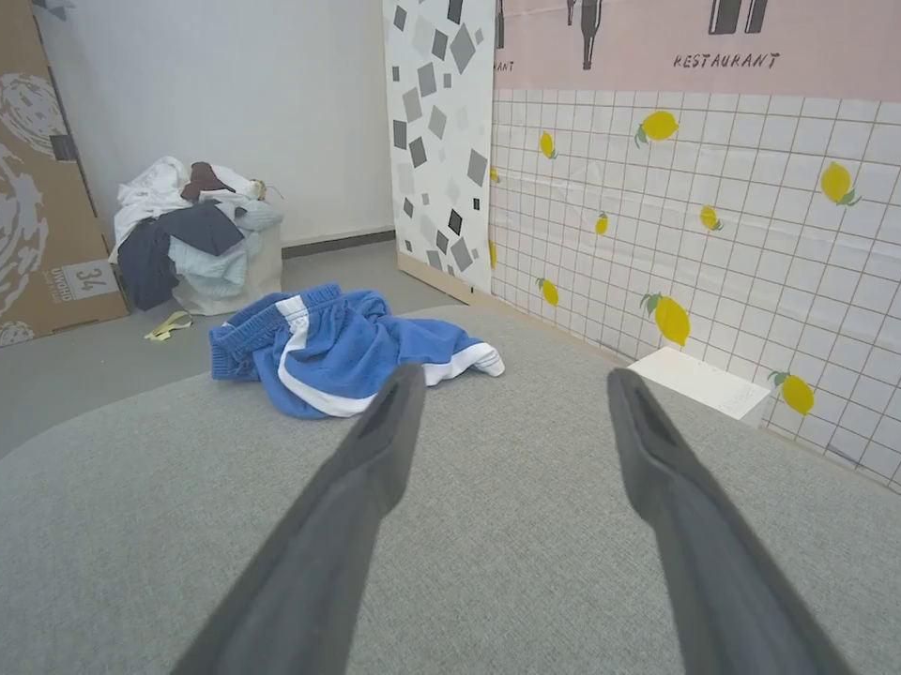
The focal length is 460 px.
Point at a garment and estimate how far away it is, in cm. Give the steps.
Location: (316, 340)
Edge pixels: (211, 371), (463, 330)
Apparent size = √((463 - 211)² + (371 - 330)²) = 255 px
Physical size ≈ 22.2 cm
Depth = focal length · physical size / apparent size = 460 · 22.2 / 255 = 40.0 cm
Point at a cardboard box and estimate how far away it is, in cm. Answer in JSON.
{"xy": [4, 268], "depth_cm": 114.6}
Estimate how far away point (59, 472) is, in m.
0.325
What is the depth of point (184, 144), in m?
1.520
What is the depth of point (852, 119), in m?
0.628
